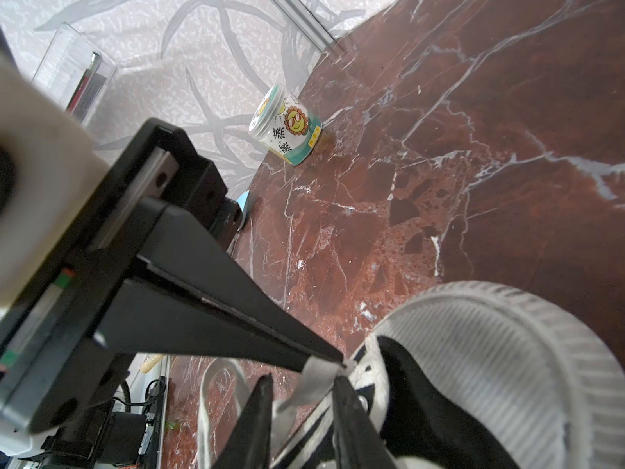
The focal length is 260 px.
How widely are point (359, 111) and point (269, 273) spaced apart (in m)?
0.227

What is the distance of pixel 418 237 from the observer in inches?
7.53

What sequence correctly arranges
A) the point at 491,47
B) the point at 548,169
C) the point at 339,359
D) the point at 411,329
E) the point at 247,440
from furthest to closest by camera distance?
the point at 491,47, the point at 548,169, the point at 411,329, the point at 339,359, the point at 247,440

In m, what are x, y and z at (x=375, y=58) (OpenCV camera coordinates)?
(0.086, -0.227, 0.371)

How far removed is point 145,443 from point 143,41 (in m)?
0.686

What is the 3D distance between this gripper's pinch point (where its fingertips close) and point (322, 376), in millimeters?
10

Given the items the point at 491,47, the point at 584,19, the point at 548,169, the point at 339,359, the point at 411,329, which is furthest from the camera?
the point at 491,47

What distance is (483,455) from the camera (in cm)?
8.5

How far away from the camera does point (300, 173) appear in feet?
1.338

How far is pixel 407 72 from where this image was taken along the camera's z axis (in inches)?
11.47

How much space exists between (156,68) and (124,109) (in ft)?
0.343

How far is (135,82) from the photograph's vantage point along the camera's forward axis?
530mm

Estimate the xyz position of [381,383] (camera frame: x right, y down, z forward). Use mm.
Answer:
(31, 63, 121)

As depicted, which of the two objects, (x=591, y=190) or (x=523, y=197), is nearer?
(x=591, y=190)

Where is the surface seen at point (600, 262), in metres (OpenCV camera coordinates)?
(0.120, 0.011, 0.117)

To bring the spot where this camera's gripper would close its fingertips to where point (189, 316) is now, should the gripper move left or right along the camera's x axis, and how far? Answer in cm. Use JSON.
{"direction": "left", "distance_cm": 3.3}

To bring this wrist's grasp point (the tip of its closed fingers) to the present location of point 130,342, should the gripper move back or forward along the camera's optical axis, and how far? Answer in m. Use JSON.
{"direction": "back", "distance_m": 0.018}

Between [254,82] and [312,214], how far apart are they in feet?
1.468

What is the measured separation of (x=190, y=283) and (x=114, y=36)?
2.156ft

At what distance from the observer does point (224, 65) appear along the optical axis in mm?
582

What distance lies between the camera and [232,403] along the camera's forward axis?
0.286m

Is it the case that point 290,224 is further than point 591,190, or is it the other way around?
point 290,224

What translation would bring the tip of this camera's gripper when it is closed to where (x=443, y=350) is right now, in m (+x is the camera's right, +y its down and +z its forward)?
(0.060, -0.006, 0.018)

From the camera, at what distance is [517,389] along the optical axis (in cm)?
8.8

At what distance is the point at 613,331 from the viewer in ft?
0.349

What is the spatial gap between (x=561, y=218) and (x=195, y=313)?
168 millimetres

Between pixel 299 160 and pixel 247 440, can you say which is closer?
pixel 247 440
